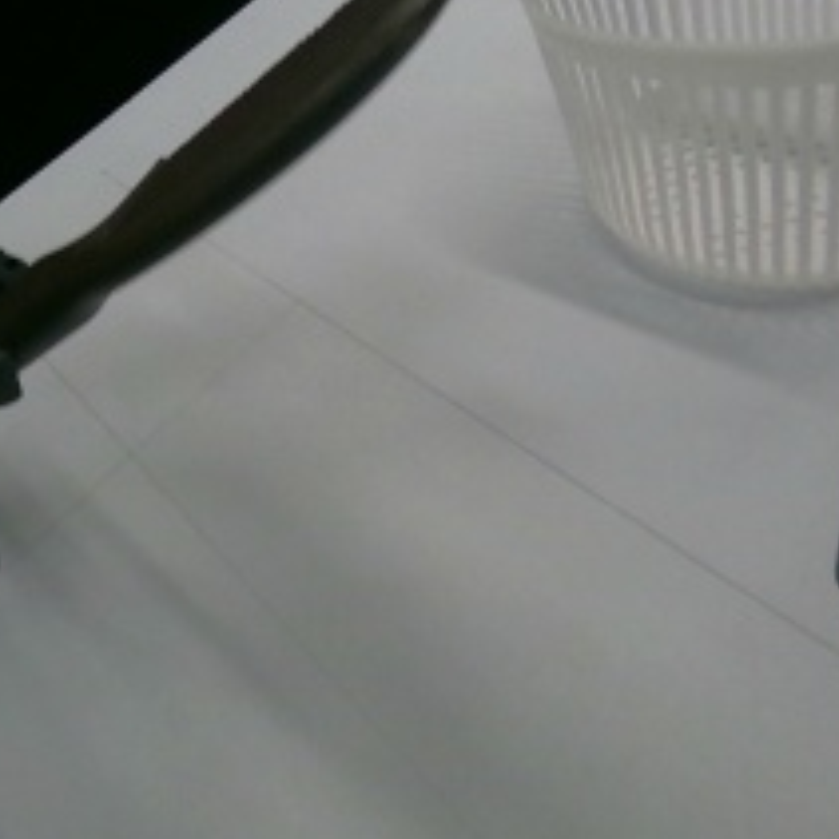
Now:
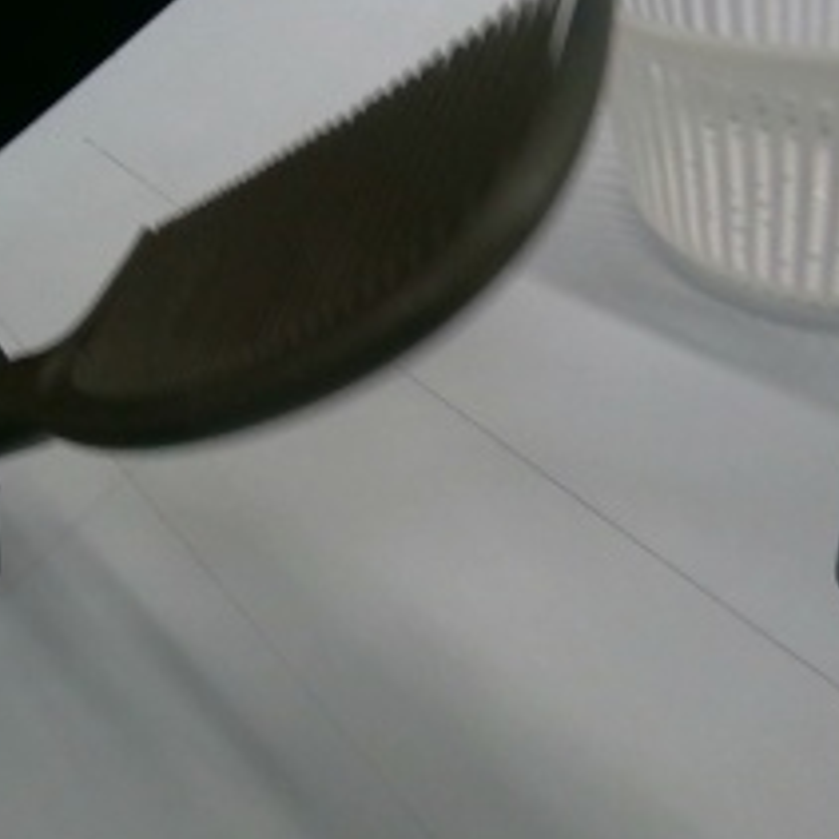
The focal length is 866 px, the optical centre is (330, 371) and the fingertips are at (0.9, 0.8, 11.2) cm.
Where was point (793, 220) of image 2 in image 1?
[723, 208]
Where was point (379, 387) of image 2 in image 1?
[361, 369]
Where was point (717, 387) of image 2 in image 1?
[663, 361]
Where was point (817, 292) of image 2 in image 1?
[747, 272]
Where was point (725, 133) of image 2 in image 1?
[658, 127]
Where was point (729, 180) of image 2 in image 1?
[665, 173]
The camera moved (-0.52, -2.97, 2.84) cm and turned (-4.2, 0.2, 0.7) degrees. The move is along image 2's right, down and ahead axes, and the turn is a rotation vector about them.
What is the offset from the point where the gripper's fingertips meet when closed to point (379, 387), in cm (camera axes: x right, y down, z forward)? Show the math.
Match in image 1: (361, 369)
Lens distortion: small
Without the rotation = (361, 369) rotated by (4.2, -0.2, -0.7) degrees = (358, 305)
Parallax in y = 305 − 387 = -82 px
Pixels from centre = 305 − 371 = -66 px
Depth = (focal length × move down − pixels from centre × move ahead) / parallax = (866 × (-2.97) − (-66) × 2.84) / (-82) = (-2572.02 − (-187.44)) / (-82) = -2384.58 / (-82) = 29.1 cm
Right of the camera = (x − centre x) × depth / focal length = (379 − 330) × 29.1 / 866 = 1.6 cm
Down from the camera = (y − centre y) × depth / focal length = (387 − 371) × 29.1 / 866 = 0.5 cm
Offset = (right, down, depth) − fingertips = (1.6, 0.5, 29.1) − (0.9, 0.8, 11.2) = (0.7, -0.3, 17.9) cm
Between the fingers? no
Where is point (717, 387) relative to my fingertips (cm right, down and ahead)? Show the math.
Match in image 1: (663, 361)
Lens distortion: small
Without the rotation = (663, 361) rotated by (4.2, -0.2, -0.7) degrees = (660, 293)
Parallax in y = 293 − 387 = -94 px
Pixels from centre = 293 − 371 = -78 px
Depth = (focal length × move down − pixels from centre × move ahead) / parallax = (866 × (-2.97) − (-78) × 2.84) / (-94) = (-2572.02 − (-221.52)) / (-94) = -2350.5 / (-94) = 25.0 cm
Right of the camera = (x − centre x) × depth / focal length = (717 − 330) × 25.0 / 866 = 11.2 cm
Down from the camera = (y − centre y) × depth / focal length = (387 − 371) × 25.0 / 866 = 0.5 cm
Offset = (right, down, depth) − fingertips = (11.2, 0.5, 25.0) − (0.9, 0.8, 11.2) = (10.3, -0.3, 13.8) cm
Between the fingers? no
